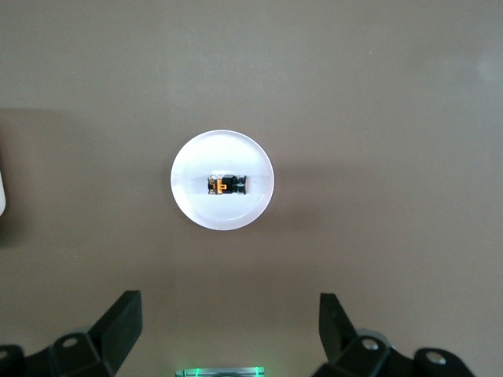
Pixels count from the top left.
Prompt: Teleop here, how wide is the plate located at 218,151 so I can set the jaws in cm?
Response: approximately 18.6 cm

